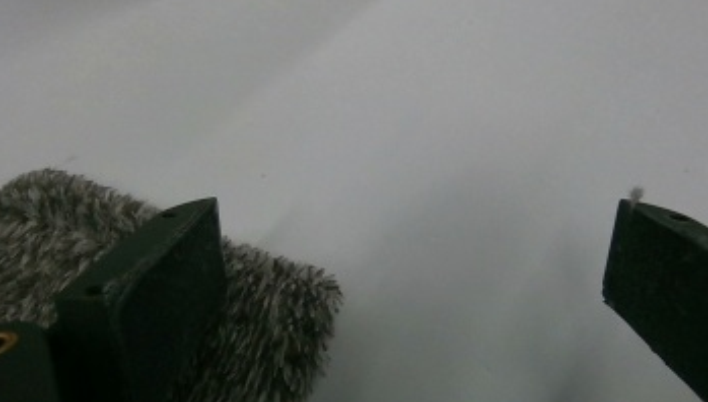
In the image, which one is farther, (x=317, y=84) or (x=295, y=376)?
(x=317, y=84)

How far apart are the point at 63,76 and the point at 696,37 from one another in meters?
0.269

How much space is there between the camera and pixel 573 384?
0.349ft

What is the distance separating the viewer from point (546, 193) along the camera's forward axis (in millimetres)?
135

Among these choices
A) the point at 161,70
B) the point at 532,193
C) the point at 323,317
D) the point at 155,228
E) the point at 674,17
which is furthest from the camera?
the point at 161,70

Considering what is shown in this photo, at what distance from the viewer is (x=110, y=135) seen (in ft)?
0.595

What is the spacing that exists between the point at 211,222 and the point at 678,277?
0.279 feet

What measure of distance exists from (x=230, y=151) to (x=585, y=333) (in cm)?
13.0

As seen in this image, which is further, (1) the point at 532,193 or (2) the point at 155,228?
(1) the point at 532,193

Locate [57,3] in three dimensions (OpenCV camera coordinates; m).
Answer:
(-0.162, -0.108, 0.244)

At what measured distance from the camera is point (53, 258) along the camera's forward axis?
120mm

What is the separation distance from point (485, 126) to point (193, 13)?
15.7 cm

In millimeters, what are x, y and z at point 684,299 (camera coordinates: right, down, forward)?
(55, 17, 71)

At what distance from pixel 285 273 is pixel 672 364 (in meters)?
0.080

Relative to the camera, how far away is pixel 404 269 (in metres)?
0.130

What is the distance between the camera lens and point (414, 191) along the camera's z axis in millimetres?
143

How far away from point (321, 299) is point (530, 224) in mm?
68

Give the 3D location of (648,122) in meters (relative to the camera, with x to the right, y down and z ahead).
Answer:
(0.099, -0.026, 0.142)

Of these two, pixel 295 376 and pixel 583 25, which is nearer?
pixel 295 376

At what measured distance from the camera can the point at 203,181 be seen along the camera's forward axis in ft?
0.525

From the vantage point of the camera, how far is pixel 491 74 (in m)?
0.165

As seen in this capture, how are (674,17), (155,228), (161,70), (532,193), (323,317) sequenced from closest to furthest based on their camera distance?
(155,228), (323,317), (532,193), (674,17), (161,70)

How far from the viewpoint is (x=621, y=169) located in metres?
0.135
